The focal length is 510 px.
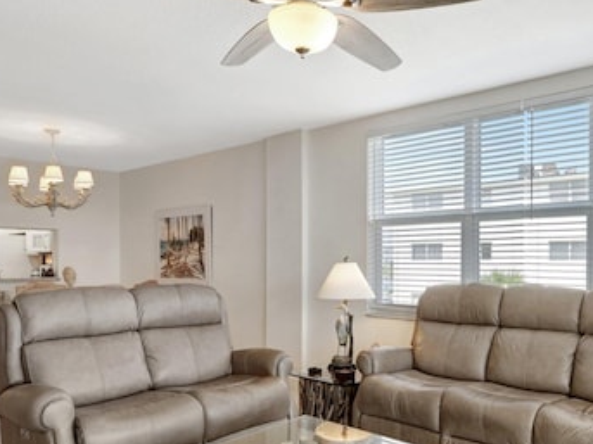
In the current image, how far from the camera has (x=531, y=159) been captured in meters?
3.48

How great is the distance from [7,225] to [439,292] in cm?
558

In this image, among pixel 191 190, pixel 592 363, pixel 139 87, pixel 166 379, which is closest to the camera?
pixel 592 363

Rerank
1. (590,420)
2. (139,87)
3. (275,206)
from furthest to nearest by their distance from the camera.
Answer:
(275,206) > (139,87) > (590,420)

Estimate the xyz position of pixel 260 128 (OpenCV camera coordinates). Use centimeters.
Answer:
(-31, -88, 517)

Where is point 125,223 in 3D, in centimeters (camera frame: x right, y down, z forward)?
(-231, 6, 768)

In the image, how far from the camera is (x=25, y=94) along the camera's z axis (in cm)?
435

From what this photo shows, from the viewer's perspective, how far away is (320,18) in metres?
1.85

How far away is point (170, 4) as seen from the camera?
9.15ft

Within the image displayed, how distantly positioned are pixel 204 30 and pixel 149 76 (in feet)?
3.12

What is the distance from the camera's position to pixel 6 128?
5473 mm

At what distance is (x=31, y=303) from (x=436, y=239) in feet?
9.06

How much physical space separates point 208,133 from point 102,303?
8.29 feet

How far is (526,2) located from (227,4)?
148 cm

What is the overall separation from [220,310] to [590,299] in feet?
8.42

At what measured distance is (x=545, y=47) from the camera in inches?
117

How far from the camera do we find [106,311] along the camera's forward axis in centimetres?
339

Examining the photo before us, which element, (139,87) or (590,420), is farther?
(139,87)

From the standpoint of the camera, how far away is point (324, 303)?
4.82 m

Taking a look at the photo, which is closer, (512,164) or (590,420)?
(590,420)

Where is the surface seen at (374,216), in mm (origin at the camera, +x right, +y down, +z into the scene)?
(703, -38, 4492)

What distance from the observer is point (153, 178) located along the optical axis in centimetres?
724

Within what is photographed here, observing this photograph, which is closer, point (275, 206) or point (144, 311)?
point (144, 311)
